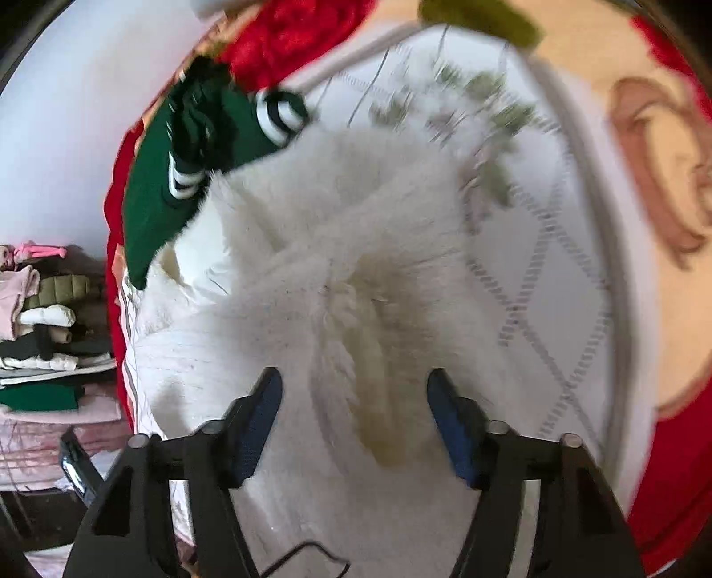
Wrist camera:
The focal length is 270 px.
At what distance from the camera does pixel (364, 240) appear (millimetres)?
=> 135mm
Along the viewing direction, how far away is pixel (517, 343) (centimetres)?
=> 10.7cm
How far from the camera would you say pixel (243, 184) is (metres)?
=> 0.200m
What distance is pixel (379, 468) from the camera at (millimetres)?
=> 117mm
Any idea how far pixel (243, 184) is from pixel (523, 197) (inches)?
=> 8.0in
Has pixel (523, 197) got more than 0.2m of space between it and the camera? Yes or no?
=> no
